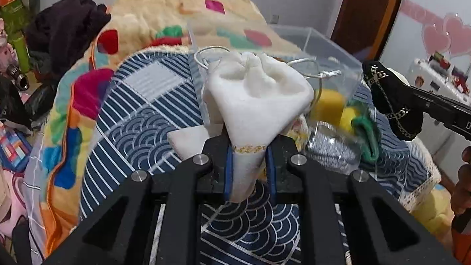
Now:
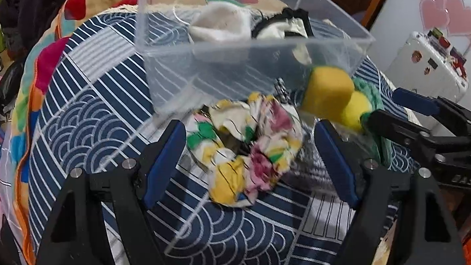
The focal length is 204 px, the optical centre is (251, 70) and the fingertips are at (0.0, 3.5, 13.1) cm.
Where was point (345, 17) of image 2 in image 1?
[344, 55]
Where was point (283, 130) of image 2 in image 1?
[295, 126]
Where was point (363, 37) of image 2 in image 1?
[358, 67]
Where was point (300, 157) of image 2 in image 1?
[308, 146]
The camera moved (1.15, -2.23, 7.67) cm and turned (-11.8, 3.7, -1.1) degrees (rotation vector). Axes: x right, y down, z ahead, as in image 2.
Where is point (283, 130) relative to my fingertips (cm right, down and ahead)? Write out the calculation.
Match in image 1: (295, 126)
Lens distortion: small
Corrected for the turn = (295, 126) rotated by (11.8, -3.7, 1.1) degrees = (279, 83)
Parallax in y = 83 − 130 = -47 px
Pixels from centre = 83 − 70 = 13 px
Depth = (focal length × move down − pixels from centre × move ahead) ÷ parallax = (204 × (-2.23) − 13 × 7.67) ÷ (-47) = (-454.92 − 99.71) ÷ (-47) = -554.63 ÷ (-47) = 11.8 cm
Right of the camera ≈ 2.0 cm
Down from the camera ≈ 3.6 cm
From the fingertips = (right, down, depth) − fingertips = (2.0, 3.6, 11.8) − (0.0, 3.5, 13.1) = (2.0, 0.1, -1.3) cm
Between the fingers? yes
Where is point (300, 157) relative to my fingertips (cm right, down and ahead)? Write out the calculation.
Match in image 1: (308, 146)
Lens distortion: small
Corrected for the turn = (308, 146) rotated by (11.8, -3.7, 1.1) degrees = (290, 101)
Parallax in y = 101 − 157 = -56 px
Pixels from centre = 101 − 70 = 31 px
Depth = (focal length × move down − pixels from centre × move ahead) ÷ parallax = (204 × (-2.23) − 31 × 7.67) ÷ (-56) = (-454.92 − 237.77) ÷ (-56) = -692.69 ÷ (-56) = 12.4 cm
Right of the camera ≈ 3.3 cm
Down from the camera ≈ 5.8 cm
From the fingertips = (right, down, depth) − fingertips = (3.3, 5.8, 12.4) − (0.0, 3.5, 13.1) = (3.3, 2.3, -0.7) cm
Between the fingers? no
